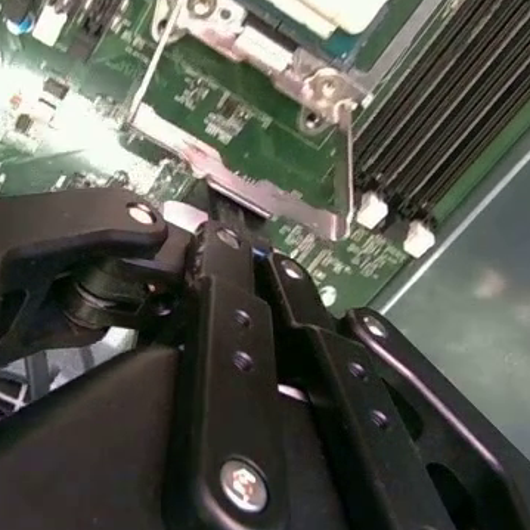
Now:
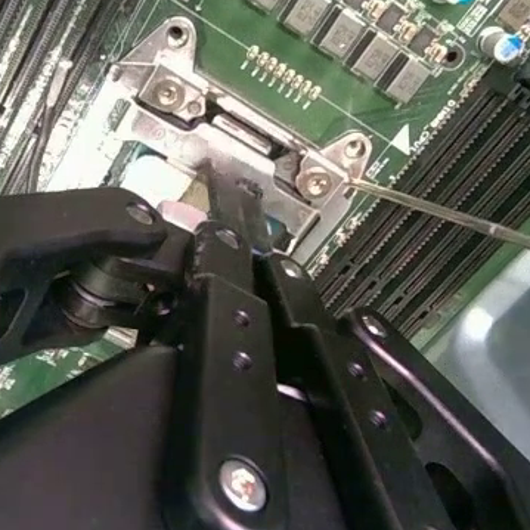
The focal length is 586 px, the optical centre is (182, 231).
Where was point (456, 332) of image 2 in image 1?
out of view
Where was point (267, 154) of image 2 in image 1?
out of view
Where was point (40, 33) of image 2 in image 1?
out of view
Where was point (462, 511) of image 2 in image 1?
on the gripper
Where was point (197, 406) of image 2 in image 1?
on the gripper
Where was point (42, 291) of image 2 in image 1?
on the gripper
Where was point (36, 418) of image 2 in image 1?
on the gripper
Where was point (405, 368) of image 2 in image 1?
on the gripper
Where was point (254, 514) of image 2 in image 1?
on the gripper
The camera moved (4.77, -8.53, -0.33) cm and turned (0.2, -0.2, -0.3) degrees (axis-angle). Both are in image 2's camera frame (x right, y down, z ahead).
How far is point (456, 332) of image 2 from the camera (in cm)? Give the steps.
Same point in image 1: out of view, so can't triangulate
Depth ≈ 18.5 cm
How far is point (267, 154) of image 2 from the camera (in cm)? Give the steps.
Same point in image 1: out of view, so can't triangulate
Depth ≈ 15.5 cm
